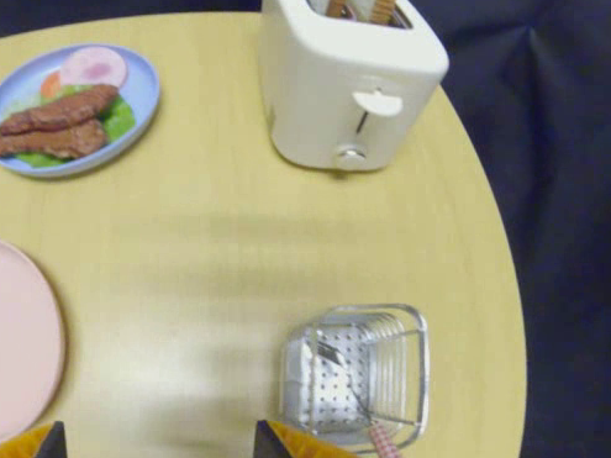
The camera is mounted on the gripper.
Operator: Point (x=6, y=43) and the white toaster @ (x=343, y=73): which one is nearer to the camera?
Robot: white toaster @ (x=343, y=73)
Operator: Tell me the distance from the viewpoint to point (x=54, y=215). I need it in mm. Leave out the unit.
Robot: 320
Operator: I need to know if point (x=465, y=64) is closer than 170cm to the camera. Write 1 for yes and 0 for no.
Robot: 1
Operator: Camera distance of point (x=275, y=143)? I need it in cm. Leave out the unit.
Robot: 39
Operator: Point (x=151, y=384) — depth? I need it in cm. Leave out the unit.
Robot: 27
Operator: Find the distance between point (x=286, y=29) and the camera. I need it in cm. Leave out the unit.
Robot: 27
